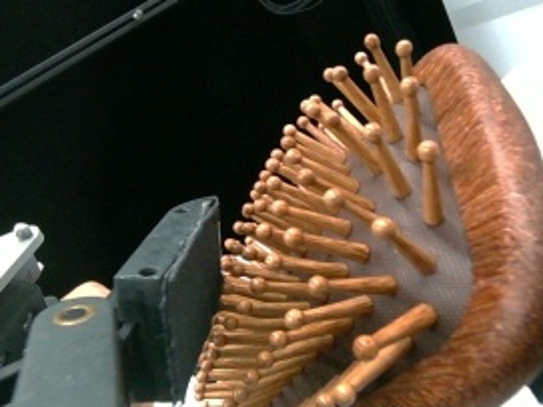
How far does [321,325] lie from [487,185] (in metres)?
0.041

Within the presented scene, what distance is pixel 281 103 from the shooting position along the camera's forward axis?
145.4 centimetres

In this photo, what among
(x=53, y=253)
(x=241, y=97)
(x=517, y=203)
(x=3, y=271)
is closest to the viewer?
(x=517, y=203)

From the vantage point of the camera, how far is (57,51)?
3.740 feet

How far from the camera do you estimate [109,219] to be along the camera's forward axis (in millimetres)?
1277

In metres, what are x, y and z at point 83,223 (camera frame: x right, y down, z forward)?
(-0.523, 0.056, 1.253)

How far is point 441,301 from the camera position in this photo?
0.235ft

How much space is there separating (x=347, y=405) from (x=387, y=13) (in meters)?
1.500

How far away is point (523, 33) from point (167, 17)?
1124 millimetres

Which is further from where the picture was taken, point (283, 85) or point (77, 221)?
point (283, 85)

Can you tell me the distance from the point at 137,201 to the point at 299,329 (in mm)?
1275

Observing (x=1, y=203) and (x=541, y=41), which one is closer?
(x=1, y=203)

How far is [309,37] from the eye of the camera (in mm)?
1443

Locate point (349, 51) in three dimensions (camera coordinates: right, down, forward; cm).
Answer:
(27.1, -52.4, 147.5)

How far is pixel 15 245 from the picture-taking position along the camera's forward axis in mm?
171

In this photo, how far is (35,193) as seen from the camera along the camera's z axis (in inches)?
46.90

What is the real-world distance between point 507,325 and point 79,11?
1.315 metres

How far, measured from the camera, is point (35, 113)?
114.6 centimetres

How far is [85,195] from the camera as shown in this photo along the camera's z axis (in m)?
1.240

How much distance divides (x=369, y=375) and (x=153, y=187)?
1295 mm

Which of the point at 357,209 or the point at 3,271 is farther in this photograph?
the point at 3,271

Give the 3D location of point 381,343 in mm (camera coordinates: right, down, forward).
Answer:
(19, 24, 73)

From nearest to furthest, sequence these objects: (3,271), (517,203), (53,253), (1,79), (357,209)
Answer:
(517,203) < (357,209) < (3,271) < (1,79) < (53,253)
